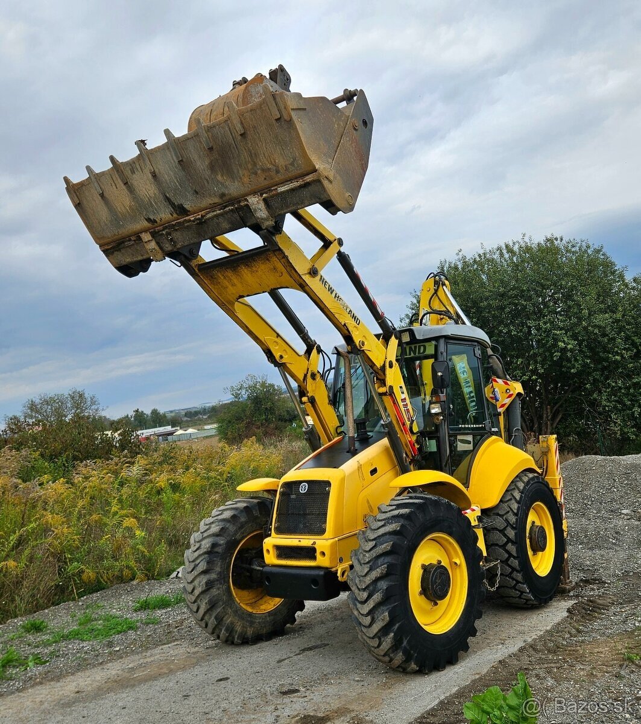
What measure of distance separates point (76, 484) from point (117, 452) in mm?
3513

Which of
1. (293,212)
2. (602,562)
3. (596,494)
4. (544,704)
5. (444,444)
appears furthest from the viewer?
(596,494)

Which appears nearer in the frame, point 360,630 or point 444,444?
point 360,630

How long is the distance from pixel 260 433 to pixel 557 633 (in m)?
25.0

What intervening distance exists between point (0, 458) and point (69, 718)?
25.5 feet

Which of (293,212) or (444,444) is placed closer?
(293,212)

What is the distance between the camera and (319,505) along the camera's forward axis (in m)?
5.46

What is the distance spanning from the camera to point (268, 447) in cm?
1836

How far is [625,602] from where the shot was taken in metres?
6.37

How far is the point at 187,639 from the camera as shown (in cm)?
656

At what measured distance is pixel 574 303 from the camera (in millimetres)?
20422

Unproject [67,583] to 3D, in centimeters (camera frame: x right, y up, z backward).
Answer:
(-307, -268, -820)

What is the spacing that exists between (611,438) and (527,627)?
17113mm

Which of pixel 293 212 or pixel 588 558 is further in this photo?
pixel 588 558

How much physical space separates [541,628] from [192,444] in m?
13.2

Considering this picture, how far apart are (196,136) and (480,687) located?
4284mm

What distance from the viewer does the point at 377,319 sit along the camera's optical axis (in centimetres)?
616

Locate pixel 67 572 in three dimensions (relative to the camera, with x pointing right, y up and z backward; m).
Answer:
(-3.09, -2.57, -8.26)

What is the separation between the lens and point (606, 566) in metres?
7.84

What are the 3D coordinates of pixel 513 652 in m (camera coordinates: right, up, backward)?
(1.49, -2.25, -5.23)

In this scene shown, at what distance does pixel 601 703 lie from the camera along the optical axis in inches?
161

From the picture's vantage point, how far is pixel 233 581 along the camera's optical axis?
6.15 m

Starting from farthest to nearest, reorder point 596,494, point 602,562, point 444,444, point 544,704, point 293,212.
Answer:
point 596,494, point 602,562, point 444,444, point 293,212, point 544,704
